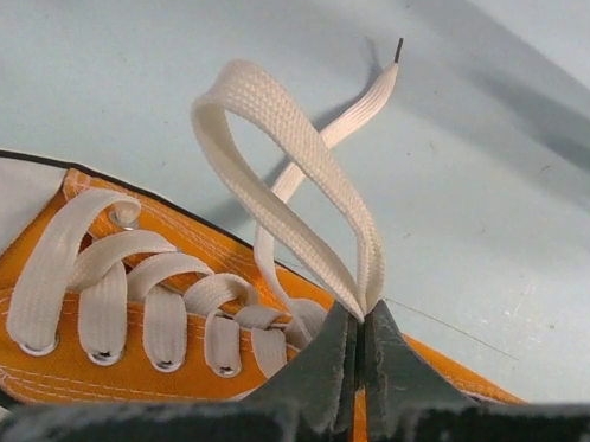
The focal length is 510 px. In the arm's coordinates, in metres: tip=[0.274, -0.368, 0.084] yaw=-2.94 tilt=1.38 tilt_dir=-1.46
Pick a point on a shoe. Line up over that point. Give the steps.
Shoe: at (58, 293)
Going straight down, the gripper lands at: (280, 367)
Error right in the image ≈ -0.079 m
Error up in the image ≈ -0.002 m
Image right, in the arm's axes = (cos(yaw), sin(yaw)) = (cos(-2.94), sin(-2.94)) = (-0.980, -0.200)
Image up, in the arm's axes = (-sin(yaw), cos(yaw)) = (0.200, -0.980)
Move = error right × image right + error up × image up = -0.079 × (-0.980, -0.200) + (-0.002) × (0.200, -0.980) = (0.077, 0.018) m
New position = tip + move = (0.274, -0.368) + (0.077, 0.018) = (0.351, -0.350) m
Length of the move = √(0.077² + 0.018²) = 0.079 m
Lined up to begin with (within 0.02 m)? 0.079 ≥ 0.02, so no
